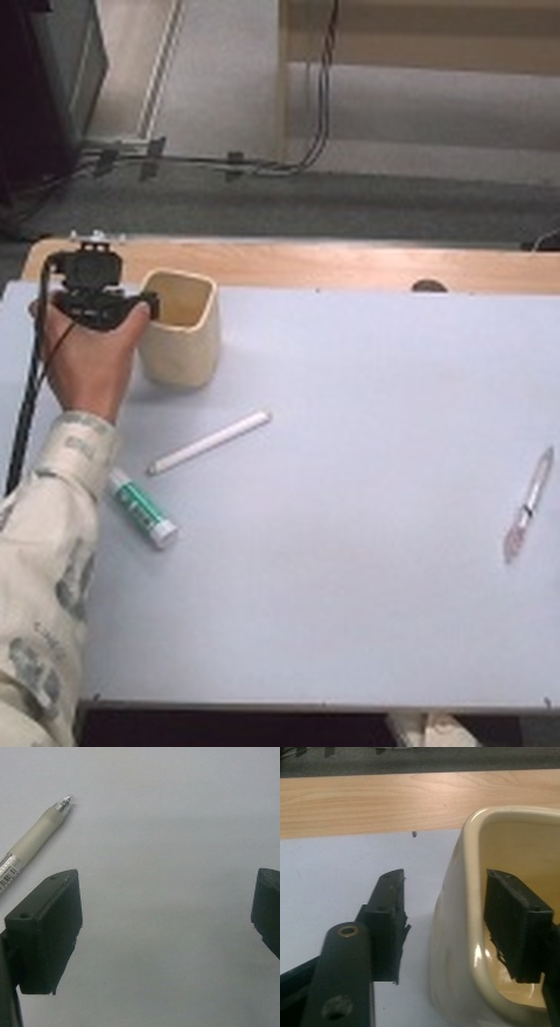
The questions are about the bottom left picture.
Query: Pixel column 167, row 771 — depth? I need it in cm. Round it.
Result: 18
Query: How far is pixel column 272, row 899 from me, looking through this camera? I need it in cm. Round it.
Result: 8
Query: Is the distance from the camera to pixel column 76, row 762 greater than the distance to pixel column 238, row 1004? Return a boolean.
Result: true
Query: Depth comparison between pixel column 266, row 924 and pixel column 243, row 1006: which is farther?
Result: pixel column 243, row 1006
Query: What's the camera's distance to pixel column 195, row 796? I need it in cm. Round it.
Result: 17
Query: Please compute the straight-line distance between pixel column 76, row 762 and pixel column 272, row 899. I need it in cm. Round it.
Result: 18
